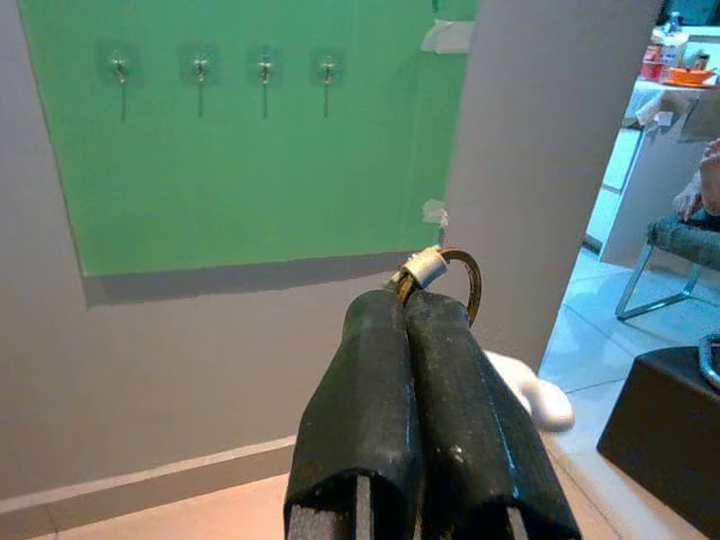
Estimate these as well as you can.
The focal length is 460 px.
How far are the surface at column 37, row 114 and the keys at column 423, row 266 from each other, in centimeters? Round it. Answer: 66
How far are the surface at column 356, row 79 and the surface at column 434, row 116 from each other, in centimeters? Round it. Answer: 15
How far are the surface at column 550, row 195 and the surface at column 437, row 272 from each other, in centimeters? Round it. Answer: 92
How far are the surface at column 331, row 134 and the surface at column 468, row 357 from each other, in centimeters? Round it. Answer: 67
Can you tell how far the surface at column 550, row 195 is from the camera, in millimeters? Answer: 932
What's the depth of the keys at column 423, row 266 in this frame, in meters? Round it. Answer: 0.10
